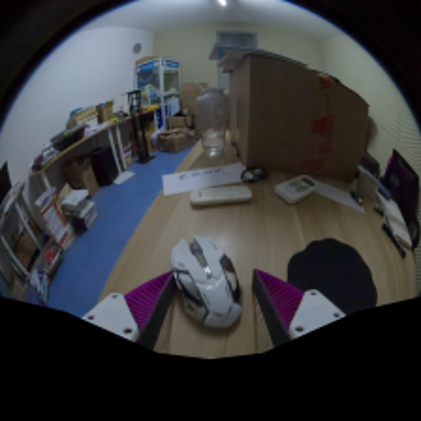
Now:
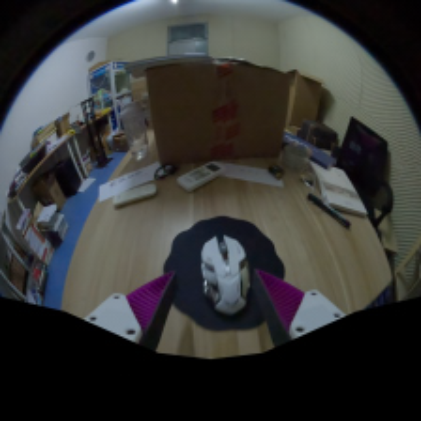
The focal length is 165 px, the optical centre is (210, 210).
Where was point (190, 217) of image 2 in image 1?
[300, 234]
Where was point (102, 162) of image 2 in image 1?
[143, 158]
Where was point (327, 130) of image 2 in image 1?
[371, 159]
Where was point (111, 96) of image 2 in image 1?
[159, 93]
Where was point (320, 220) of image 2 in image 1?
[390, 250]
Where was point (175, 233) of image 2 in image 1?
[291, 253]
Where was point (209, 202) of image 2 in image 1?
[314, 220]
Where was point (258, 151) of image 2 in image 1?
[340, 173]
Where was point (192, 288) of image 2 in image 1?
hidden
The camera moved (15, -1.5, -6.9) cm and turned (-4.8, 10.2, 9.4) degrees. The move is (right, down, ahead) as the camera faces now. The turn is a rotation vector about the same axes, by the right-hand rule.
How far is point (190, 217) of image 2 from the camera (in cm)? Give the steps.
Same point in image 1: (300, 234)
Lens distortion: too large to triangulate
Depth ≈ 34.0 cm
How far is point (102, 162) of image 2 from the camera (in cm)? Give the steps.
Same point in image 1: (143, 158)
Lens distortion: too large to triangulate
Depth ≈ 206.3 cm
